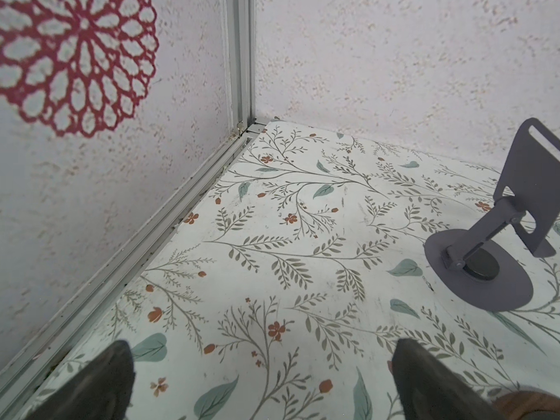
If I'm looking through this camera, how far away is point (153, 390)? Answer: approximately 18.7 centimetres
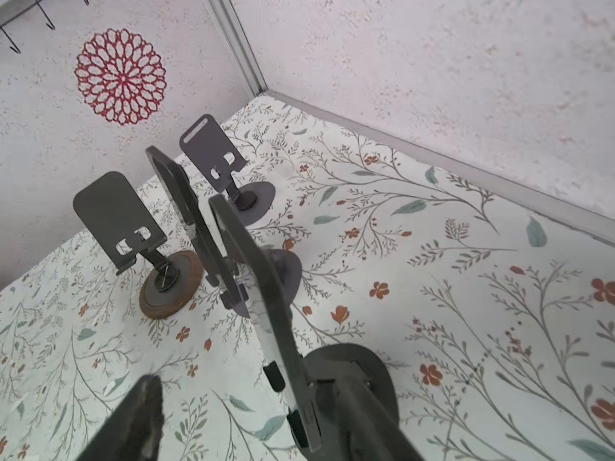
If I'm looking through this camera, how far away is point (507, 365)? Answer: approximately 25.7 centimetres
